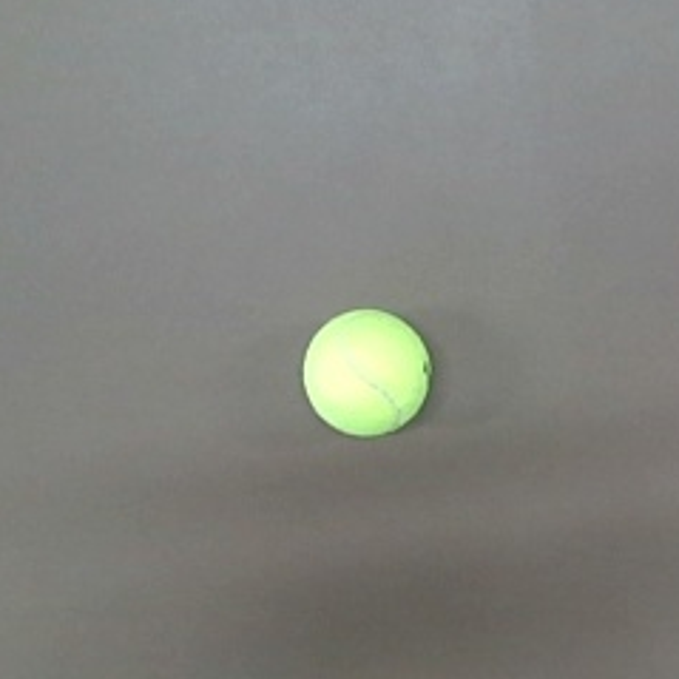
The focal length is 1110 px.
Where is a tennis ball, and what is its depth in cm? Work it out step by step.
Pixel: (367, 367)
Edge pixels: (305, 373), (430, 373)
Apparent size = 430 - 305 = 125 px
Actual size ~ 6.4 cm
Depth = focal length * actual size / apparent size = 1110 * 6.4 / 125 = 56.8 cm
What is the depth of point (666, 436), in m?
0.608
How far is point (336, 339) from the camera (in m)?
0.551
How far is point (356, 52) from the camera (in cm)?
57.2
